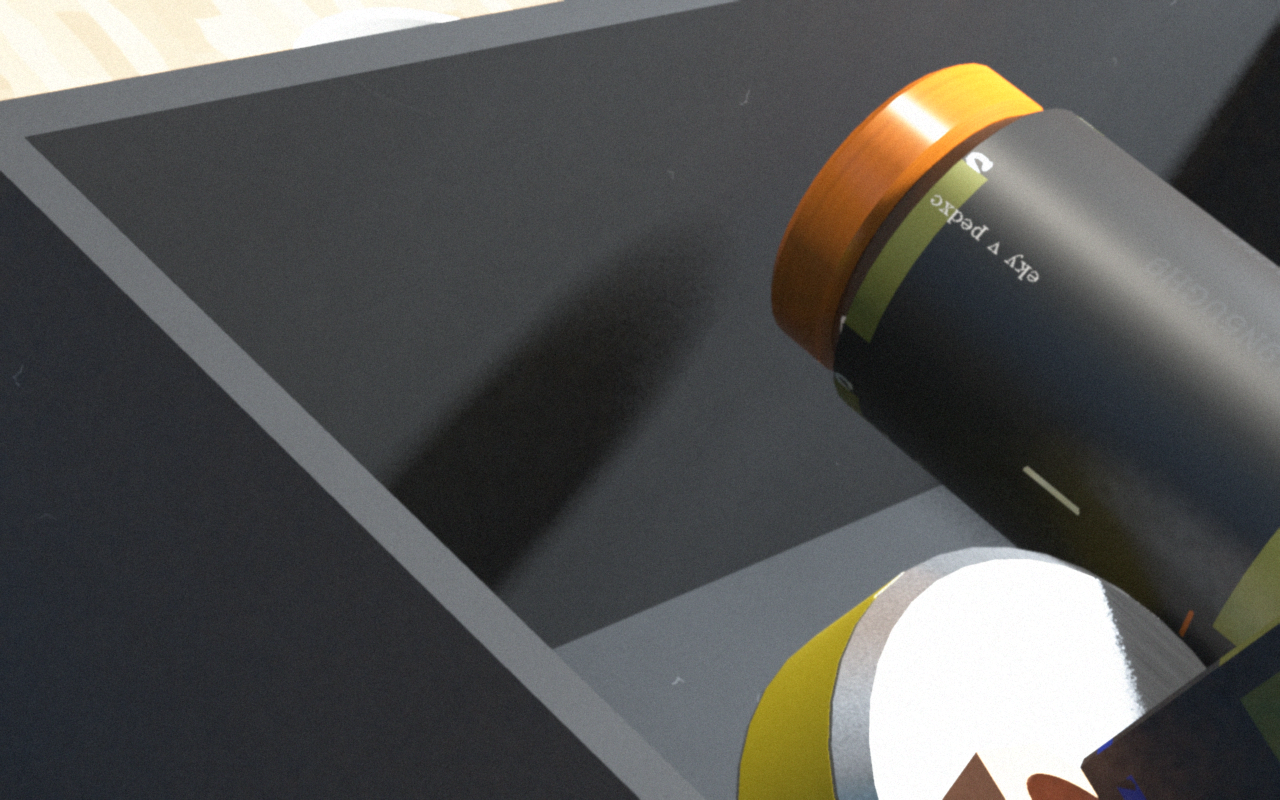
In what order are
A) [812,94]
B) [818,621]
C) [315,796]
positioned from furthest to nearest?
[818,621] > [812,94] > [315,796]

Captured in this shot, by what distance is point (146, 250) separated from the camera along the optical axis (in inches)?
16.59

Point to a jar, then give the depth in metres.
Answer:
[1053, 343], 0.490 metres

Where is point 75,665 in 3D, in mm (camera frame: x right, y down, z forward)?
(-73, 34, 390)

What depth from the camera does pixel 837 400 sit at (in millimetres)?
643

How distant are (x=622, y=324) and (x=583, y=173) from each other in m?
0.053

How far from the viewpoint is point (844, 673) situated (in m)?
0.445

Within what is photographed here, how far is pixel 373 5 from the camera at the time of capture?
811mm

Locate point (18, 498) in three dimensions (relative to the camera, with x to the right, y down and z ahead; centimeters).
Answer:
(-8.0, 1.3, 39.0)

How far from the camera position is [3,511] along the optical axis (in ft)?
1.287

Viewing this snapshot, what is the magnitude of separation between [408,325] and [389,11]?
0.112 meters

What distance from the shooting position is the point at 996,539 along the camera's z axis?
2.351 feet

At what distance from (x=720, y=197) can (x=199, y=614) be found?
19.2 cm

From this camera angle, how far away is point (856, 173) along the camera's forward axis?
51.2 cm

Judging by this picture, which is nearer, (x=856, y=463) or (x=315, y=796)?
(x=315, y=796)

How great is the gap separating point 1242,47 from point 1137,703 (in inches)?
9.98

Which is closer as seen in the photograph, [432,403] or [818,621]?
[432,403]

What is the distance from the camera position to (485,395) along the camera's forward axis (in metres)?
0.524
